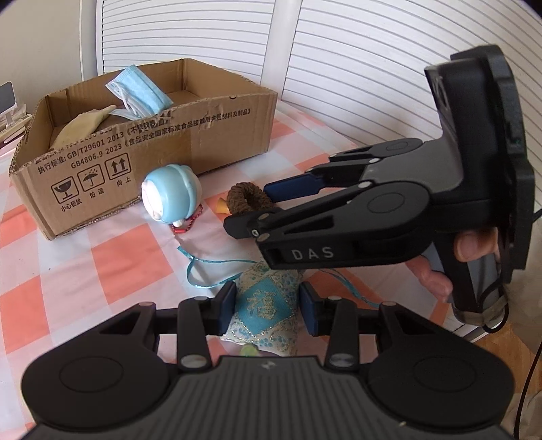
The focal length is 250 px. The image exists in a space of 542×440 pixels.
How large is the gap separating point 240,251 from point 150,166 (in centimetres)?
10.4

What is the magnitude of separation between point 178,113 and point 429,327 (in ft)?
0.680

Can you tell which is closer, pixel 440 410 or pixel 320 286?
pixel 440 410

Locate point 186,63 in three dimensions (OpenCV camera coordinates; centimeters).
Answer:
(-13.6, -27.8, 34.6)

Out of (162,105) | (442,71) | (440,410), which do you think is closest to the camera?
(440,410)

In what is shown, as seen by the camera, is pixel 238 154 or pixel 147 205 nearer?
pixel 147 205

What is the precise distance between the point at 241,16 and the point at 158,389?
1.989 ft

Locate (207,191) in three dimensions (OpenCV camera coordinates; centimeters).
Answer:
(-5.7, -3.4, 23.2)

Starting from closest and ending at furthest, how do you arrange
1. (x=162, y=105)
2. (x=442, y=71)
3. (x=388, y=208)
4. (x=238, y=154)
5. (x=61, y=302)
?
1. (x=442, y=71)
2. (x=388, y=208)
3. (x=61, y=302)
4. (x=238, y=154)
5. (x=162, y=105)

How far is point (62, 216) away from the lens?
156 mm

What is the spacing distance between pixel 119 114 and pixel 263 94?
0.202 meters

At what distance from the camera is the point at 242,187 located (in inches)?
7.95

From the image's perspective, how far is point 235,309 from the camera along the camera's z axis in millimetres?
131

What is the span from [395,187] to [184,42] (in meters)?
0.654

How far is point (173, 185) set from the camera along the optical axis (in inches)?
6.75

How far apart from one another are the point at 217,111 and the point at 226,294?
158mm

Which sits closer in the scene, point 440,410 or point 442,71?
point 440,410

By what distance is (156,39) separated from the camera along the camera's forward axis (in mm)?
511

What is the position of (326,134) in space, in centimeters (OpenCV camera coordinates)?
(8.5, -13.4, 34.1)

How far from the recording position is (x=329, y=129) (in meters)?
0.356

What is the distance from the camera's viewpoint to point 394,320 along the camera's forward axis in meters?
0.079

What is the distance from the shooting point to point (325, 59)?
370 millimetres

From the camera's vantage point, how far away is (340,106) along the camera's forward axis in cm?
41.9
